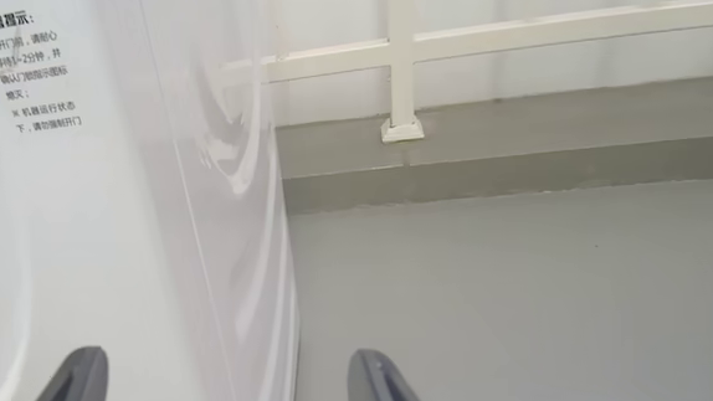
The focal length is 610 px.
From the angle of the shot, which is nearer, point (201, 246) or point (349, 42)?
point (201, 246)

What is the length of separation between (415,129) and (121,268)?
0.845 metres

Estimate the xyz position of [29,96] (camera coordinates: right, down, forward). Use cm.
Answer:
(-12.4, -4.1, 21.7)

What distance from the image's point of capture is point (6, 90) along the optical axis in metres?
0.215

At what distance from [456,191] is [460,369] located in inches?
15.28

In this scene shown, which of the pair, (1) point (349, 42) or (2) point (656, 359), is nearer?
(2) point (656, 359)

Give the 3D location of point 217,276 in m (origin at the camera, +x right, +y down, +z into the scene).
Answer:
(-0.077, 0.043, 0.334)

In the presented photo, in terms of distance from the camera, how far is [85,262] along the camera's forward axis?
254 millimetres

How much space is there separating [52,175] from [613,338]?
69.5cm

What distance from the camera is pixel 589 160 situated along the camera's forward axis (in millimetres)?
1088

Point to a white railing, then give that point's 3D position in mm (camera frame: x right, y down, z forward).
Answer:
(532, 26), at (258, -261, 1048)

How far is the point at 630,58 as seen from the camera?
1200mm

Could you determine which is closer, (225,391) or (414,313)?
(225,391)

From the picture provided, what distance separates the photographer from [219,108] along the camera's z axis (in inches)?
14.73

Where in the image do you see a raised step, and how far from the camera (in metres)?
[595, 133], 1.104 metres

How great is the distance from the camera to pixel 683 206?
101.9 centimetres

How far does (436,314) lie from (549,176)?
0.387m

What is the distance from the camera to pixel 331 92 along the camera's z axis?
3.640ft

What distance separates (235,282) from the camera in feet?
1.264
